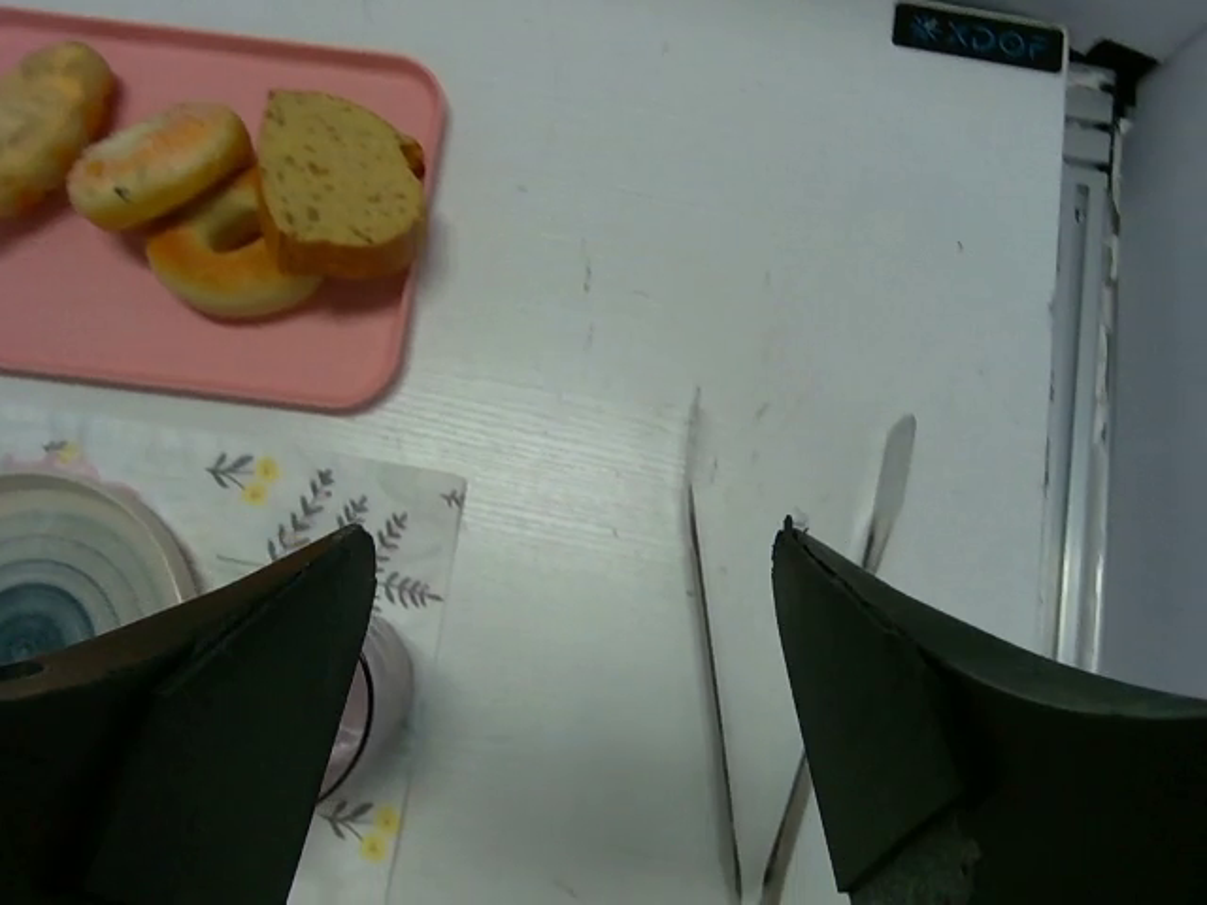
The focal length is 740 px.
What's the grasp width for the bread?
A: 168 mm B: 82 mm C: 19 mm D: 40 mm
B: 82 mm
